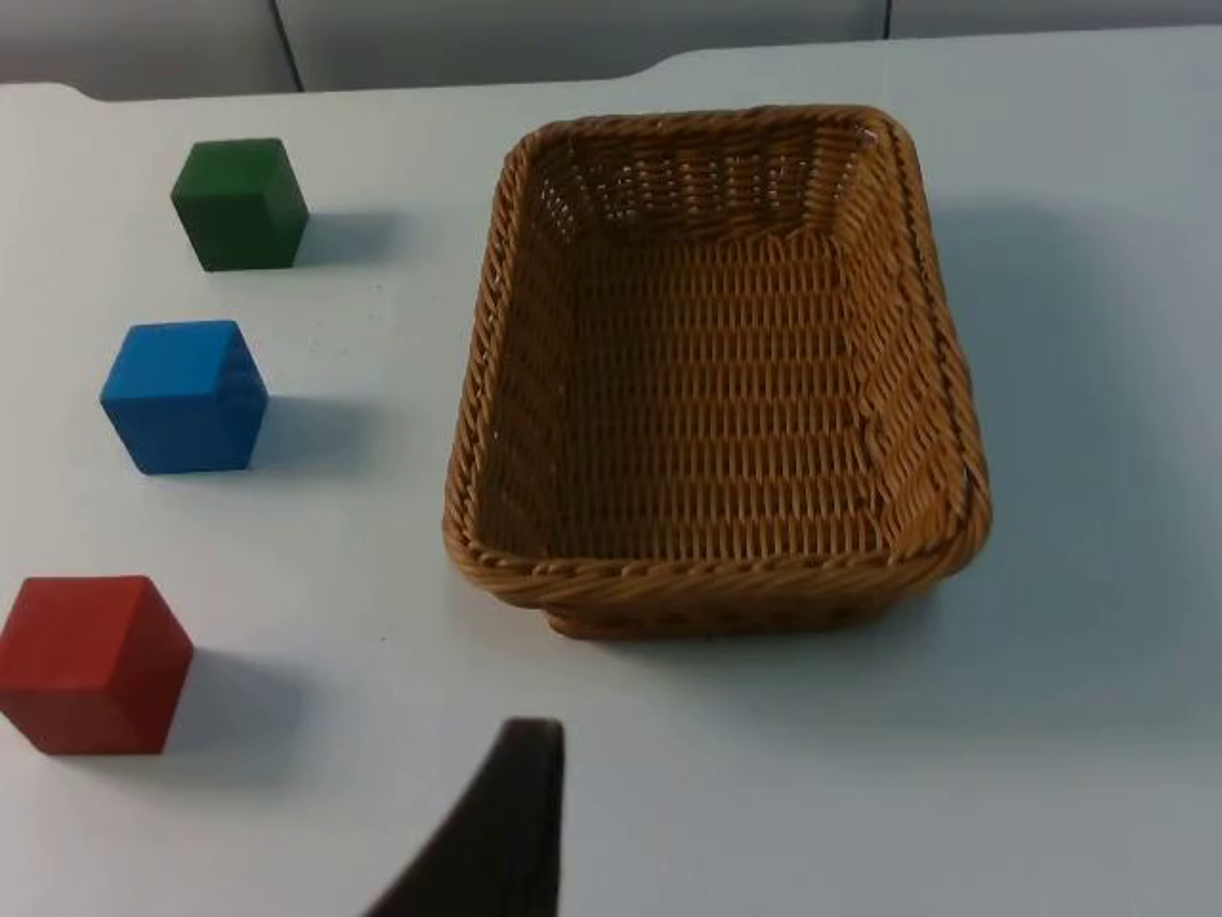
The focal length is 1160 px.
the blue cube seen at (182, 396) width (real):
76 mm
